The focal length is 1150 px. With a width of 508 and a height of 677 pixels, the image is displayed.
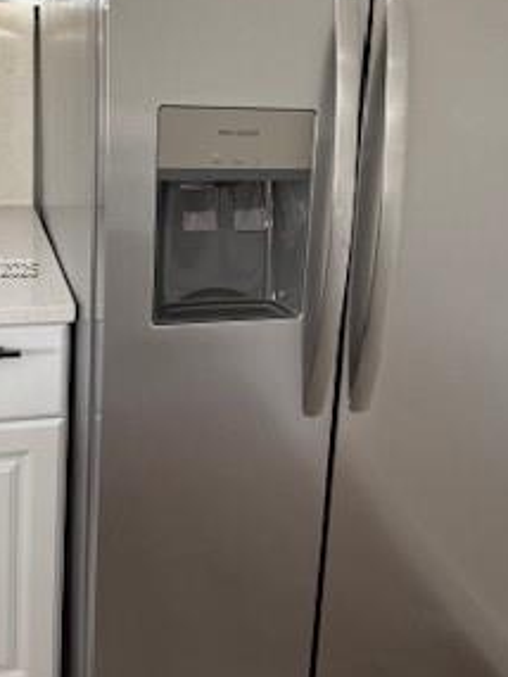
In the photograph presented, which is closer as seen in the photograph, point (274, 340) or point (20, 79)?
point (274, 340)

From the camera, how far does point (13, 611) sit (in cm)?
211

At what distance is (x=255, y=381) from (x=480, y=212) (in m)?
0.47

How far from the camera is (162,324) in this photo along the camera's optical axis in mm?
1798

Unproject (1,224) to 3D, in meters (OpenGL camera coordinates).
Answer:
(-0.51, 0.23, -2.36)

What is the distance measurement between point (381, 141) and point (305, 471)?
0.57 m

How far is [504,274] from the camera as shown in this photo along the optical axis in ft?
6.38

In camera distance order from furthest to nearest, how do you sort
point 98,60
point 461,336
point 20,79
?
point 20,79 > point 461,336 > point 98,60

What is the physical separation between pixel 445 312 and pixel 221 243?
401 mm

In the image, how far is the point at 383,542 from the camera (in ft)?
6.76

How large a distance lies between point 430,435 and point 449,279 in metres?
0.29

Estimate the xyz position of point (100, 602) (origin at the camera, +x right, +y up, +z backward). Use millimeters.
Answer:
(-248, -429, -1939)

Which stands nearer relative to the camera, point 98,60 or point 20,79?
point 98,60

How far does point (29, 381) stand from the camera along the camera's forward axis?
197 cm

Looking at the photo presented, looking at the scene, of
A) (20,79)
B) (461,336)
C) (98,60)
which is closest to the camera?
(98,60)

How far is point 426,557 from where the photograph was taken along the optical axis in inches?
83.0

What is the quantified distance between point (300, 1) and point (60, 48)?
54 cm

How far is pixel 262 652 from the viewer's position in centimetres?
208

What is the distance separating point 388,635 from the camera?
2146mm

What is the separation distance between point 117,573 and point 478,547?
674 mm

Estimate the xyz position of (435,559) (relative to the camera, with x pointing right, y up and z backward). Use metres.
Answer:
(0.33, -0.40, -2.12)

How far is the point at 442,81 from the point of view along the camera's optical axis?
5.84 feet

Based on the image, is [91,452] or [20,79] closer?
[91,452]
